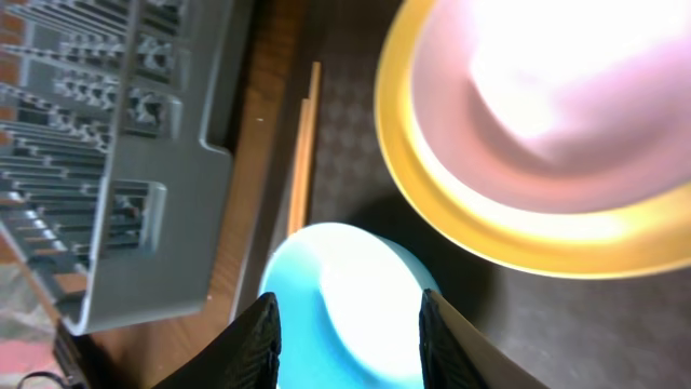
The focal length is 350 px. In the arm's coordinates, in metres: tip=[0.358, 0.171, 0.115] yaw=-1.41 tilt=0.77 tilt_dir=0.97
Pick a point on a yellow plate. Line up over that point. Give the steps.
Yellow plate: at (629, 241)
Going straight down, the gripper lands at: (468, 269)
Gap right in the image ≈ 0.070 m
Gap up in the image ≈ 0.018 m
Image right, in the arm's axes = (cos(yaw), sin(yaw)) = (cos(-1.41), sin(-1.41)) = (0.160, -0.987)
Image up, in the arm's axes = (-sin(yaw), cos(yaw)) = (0.987, 0.160)
Move = gap right × image right + gap up × image up = 0.070 × (0.160, -0.987) + 0.018 × (0.987, 0.160) = (0.029, -0.066) m
New position = tip + move = (0.358, 0.171) + (0.029, -0.066) = (0.387, 0.105) m
Length of the move = √(0.029² + (-0.066)²) = 0.072 m
Already lined up (within 0.02 m)? 0.072 ≥ 0.02, so no
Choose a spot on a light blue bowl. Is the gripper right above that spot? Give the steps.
Light blue bowl: at (332, 255)
Going straight down, the gripper lands at: (468, 269)
Gap right in the image ≈ -0.087 m
Gap up in the image ≈ 0.003 m
Image right, in the arm's axes = (cos(yaw), sin(yaw)) = (cos(-1.41), sin(-1.41)) = (0.160, -0.987)
Image up, in the arm's axes = (-sin(yaw), cos(yaw)) = (0.987, 0.160)
Move = gap right × image right + gap up × image up = -0.087 × (0.160, -0.987) + 0.003 × (0.987, 0.160) = (-0.011, 0.086) m
New position = tip + move = (0.358, 0.171) + (-0.011, 0.086) = (0.347, 0.257) m
Length of the move = √((-0.011)² + 0.086²) = 0.087 m
Lined up (within 0.02 m)? 0.087 ≥ 0.02, so no
